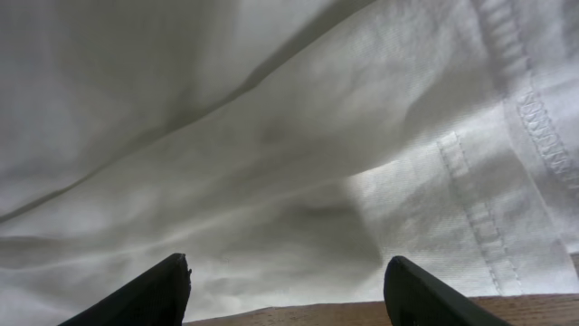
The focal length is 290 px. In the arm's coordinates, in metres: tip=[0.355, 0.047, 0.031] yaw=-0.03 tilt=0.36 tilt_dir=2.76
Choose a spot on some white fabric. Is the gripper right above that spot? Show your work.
White fabric: pixel (393, 149)
Going straight down, the gripper lands at: (318, 212)
Offset right in the image ≈ 0.028 m
Offset up in the image ≈ 0.033 m
Image right, in the arm's axes = (cos(yaw), sin(yaw)) = (cos(-0.03), sin(-0.03)) = (1.000, -0.030)
Image up, in the arm's axes = (-sin(yaw), cos(yaw)) = (0.030, 1.000)
Move = offset right · image right + offset up · image up = 0.028 · (1.000, -0.030) + 0.033 · (0.030, 1.000) = (0.029, 0.032) m
New position = tip + move = (0.355, 0.047) + (0.029, 0.032) = (0.384, 0.079) m
Distance to move = √(0.029² + 0.032²) = 0.043 m
Lined up (within 0.02 m)? 0.043 ≥ 0.02, so no
